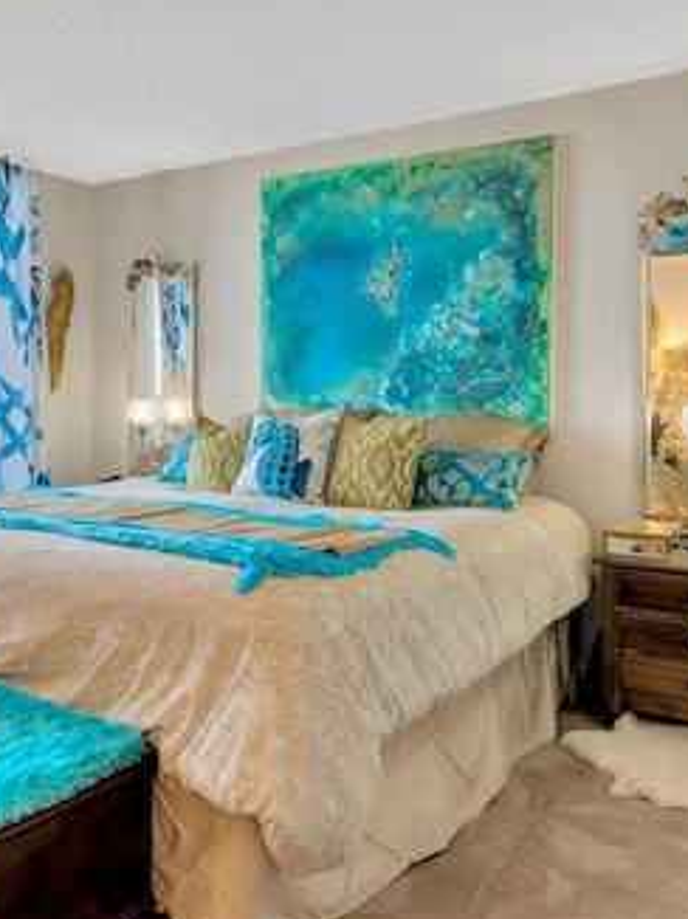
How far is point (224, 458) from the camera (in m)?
3.752
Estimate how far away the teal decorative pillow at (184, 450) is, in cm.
396.8
